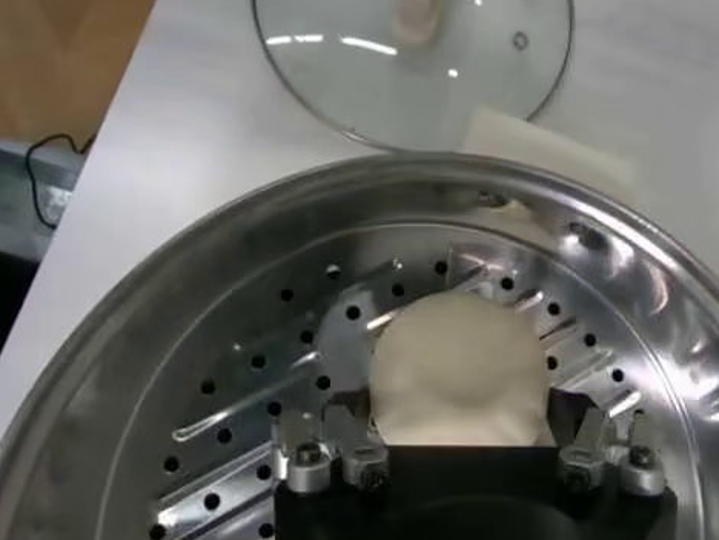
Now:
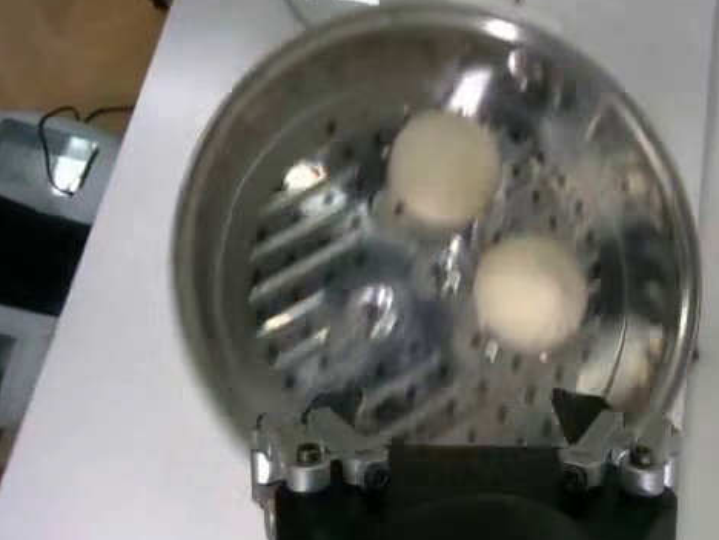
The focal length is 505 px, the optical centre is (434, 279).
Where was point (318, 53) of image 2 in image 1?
[249, 230]
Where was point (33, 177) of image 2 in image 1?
[19, 207]
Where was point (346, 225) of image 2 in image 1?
hidden
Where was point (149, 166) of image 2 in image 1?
[83, 275]
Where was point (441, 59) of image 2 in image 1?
[451, 210]
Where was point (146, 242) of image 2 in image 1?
hidden
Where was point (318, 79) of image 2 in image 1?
[262, 245]
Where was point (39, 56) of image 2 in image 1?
[44, 72]
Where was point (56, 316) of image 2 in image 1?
hidden
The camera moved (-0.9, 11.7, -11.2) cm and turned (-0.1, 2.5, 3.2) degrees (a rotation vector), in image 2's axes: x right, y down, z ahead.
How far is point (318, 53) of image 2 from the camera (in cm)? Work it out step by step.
Same point in image 1: (249, 230)
Lens distortion: small
Without the rotation = (249, 230) rotated by (0.1, -2.5, -3.2) degrees = (221, 239)
Shift in y = 239 − 53 = 186 px
Pixels from centre = 239 − 279 = -40 px
Depth = (focal length × move down − pixels from centre × move ahead) / shift = (505 × 11.7 − (-40) × (-11.2)) / 186 = (5908.5 − 448) / 186 = 5460.5 / 186 = 29.4 cm
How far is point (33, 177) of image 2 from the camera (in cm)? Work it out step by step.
Same point in image 1: (19, 207)
Lens distortion: small
Without the rotation = (19, 207) rotated by (0.1, -2.5, -3.2) degrees = (-23, 228)
Shift in x = -23 − 33 = -56 px
Pixels from centre = -23 − 434 = -457 px
Depth = (focal length × move right − pixels from centre × move ahead) / shift = (505 × (-0.9) − (-457) × (-11.2)) / (-56) = (-454.5 − 5118.4) / (-56) = -5572.9 / (-56) = 99.5 cm
